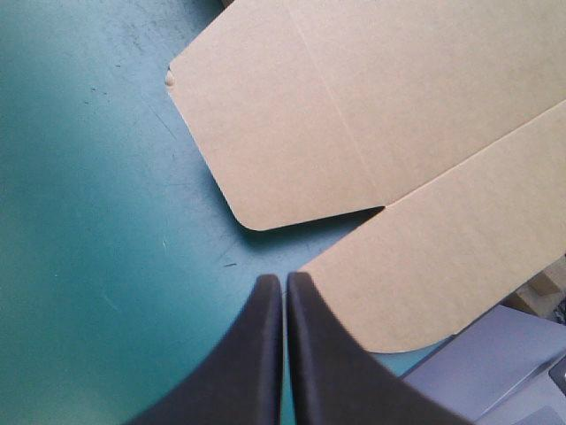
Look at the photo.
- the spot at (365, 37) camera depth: 296 millimetres
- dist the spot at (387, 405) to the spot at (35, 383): 309 millimetres
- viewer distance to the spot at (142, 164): 353 millimetres
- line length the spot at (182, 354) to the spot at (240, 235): 92 millimetres
